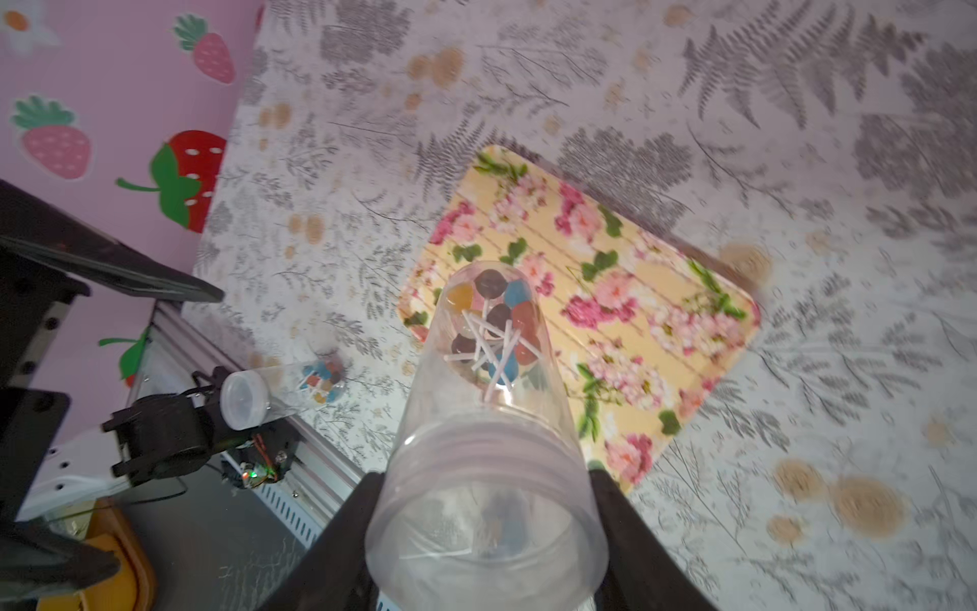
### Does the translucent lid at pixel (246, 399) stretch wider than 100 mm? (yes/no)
no

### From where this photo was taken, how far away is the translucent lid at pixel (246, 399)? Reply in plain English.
In camera coordinates, the translucent lid at pixel (246, 399) has a depth of 350 mm.

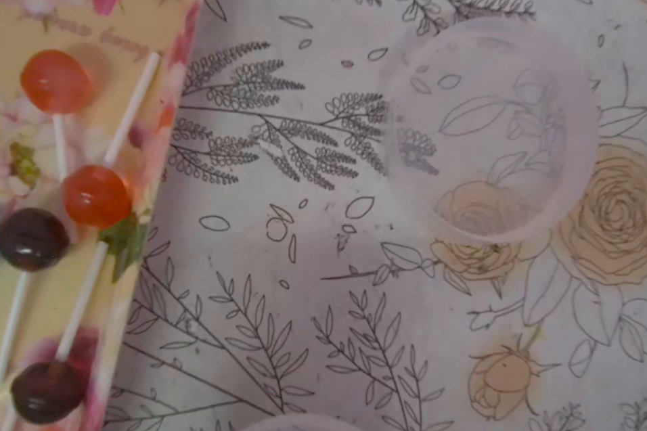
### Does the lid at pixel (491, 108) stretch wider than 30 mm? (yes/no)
yes

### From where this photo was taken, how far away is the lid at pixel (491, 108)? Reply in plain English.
In camera coordinates, the lid at pixel (491, 108) has a depth of 130 mm.

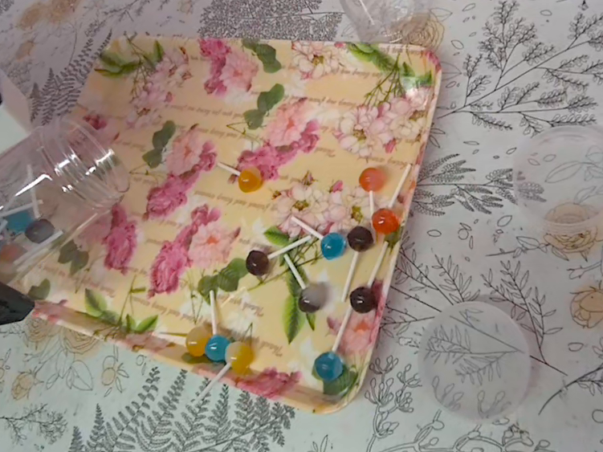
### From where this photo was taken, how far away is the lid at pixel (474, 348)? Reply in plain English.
In camera coordinates, the lid at pixel (474, 348) has a depth of 281 mm.

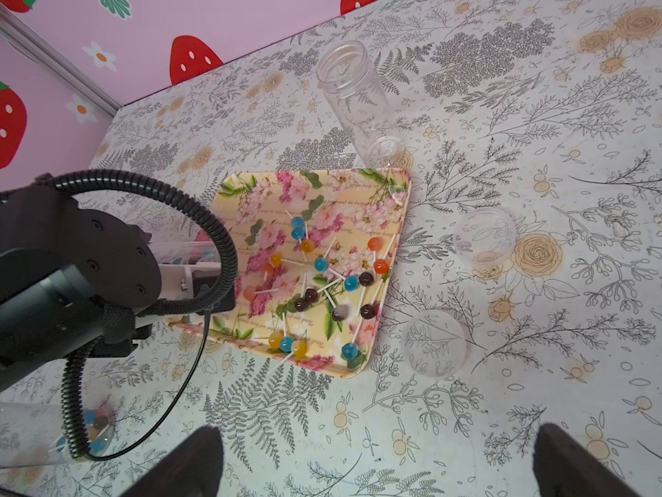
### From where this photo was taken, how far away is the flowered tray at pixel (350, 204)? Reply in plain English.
In camera coordinates, the flowered tray at pixel (350, 204) has a depth of 381 mm.

